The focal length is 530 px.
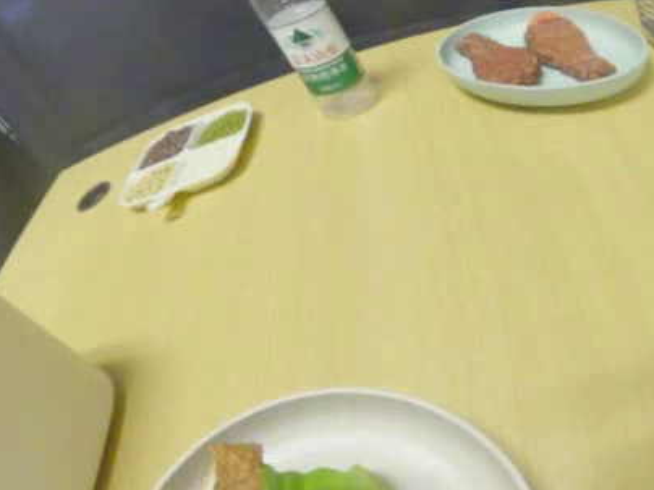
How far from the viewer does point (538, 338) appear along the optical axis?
259 mm

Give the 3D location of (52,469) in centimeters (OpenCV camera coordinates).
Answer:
(-15.8, 14.7, 25.2)

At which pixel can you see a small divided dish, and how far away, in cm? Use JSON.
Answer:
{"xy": [186, 154], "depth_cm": 56.9}

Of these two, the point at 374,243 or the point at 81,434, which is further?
the point at 374,243

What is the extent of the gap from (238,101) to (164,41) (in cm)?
17.7

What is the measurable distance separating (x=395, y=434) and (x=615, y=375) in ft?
0.379

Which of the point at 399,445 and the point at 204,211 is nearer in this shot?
the point at 399,445

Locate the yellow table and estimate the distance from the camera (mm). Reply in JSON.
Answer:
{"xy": [569, 228], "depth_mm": 308}

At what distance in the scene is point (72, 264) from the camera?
51.9 centimetres

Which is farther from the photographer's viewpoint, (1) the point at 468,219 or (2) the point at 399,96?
(2) the point at 399,96

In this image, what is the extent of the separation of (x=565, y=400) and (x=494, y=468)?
6.1 centimetres

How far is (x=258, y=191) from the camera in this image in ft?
1.557

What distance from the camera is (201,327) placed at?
0.361 metres

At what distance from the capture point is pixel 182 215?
495mm

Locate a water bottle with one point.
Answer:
(306,29)

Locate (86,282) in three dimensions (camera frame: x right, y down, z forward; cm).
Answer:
(-23.1, 3.6, 47.4)

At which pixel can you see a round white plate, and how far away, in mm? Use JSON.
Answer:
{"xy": [382, 426], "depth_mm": 240}

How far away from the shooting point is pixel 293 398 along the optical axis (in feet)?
0.865

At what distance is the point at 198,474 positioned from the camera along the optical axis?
24.9 centimetres

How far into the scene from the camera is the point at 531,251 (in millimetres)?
305

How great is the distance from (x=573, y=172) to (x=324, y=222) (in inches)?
7.51
